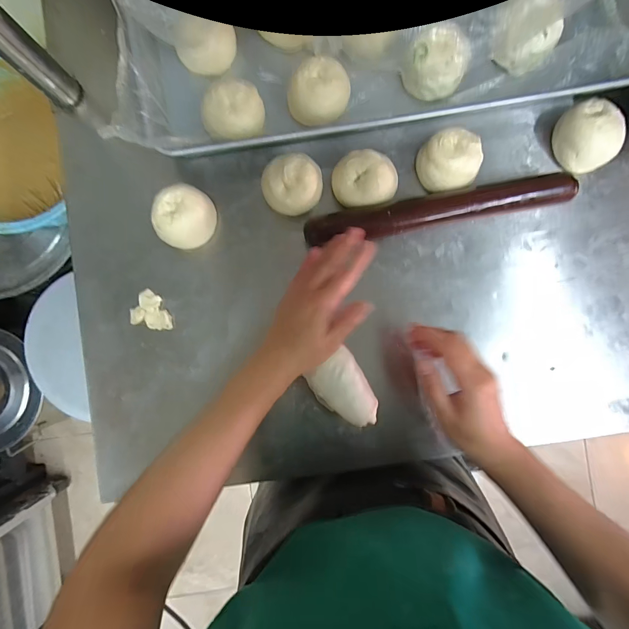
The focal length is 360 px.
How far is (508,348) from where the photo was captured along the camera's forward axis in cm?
45.3

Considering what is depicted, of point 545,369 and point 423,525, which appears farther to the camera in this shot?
point 545,369

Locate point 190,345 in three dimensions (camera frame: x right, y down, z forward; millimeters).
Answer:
(-157, 39, 460)

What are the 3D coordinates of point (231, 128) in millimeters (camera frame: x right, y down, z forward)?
(-97, -218, 424)

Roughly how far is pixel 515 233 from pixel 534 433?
253mm

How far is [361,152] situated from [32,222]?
719 millimetres

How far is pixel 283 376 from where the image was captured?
0.363 meters

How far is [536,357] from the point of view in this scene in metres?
0.455

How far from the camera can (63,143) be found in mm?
472

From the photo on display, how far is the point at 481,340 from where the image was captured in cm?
45.7

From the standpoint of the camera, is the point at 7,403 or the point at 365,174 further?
the point at 7,403

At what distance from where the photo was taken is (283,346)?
1.195 feet

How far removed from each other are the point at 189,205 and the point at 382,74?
29.4 cm

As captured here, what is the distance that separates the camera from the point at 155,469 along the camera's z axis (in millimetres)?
299

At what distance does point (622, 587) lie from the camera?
0.935ft

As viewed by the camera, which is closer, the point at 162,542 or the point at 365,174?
the point at 162,542

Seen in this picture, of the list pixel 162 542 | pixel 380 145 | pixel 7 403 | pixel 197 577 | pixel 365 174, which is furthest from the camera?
pixel 197 577

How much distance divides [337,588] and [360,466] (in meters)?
0.219

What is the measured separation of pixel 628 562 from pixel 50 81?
74.0cm

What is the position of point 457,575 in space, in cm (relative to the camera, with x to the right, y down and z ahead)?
(9.4, 17.2, 23.9)

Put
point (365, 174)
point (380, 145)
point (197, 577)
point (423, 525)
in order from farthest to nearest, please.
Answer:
point (197, 577) → point (380, 145) → point (365, 174) → point (423, 525)

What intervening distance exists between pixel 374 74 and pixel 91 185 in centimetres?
38.7

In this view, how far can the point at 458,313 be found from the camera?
461 mm
